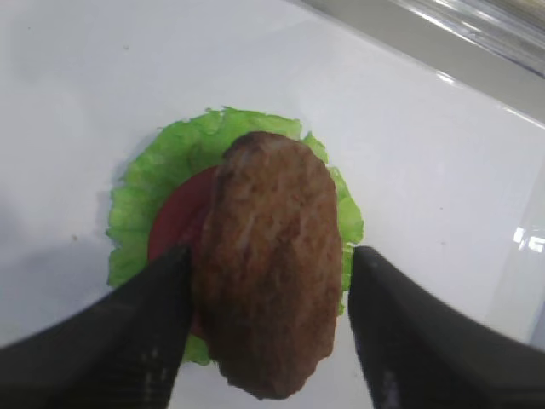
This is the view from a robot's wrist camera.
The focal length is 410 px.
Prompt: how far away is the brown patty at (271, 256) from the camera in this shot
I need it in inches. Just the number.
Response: 4.4

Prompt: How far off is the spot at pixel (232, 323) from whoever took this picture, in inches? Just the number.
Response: 4.4

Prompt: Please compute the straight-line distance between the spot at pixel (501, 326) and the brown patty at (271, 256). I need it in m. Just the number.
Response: 0.186

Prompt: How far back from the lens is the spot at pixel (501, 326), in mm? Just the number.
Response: 235

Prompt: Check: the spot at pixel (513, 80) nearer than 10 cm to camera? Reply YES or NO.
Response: NO.

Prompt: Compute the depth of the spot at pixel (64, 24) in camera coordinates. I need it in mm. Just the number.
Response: 202

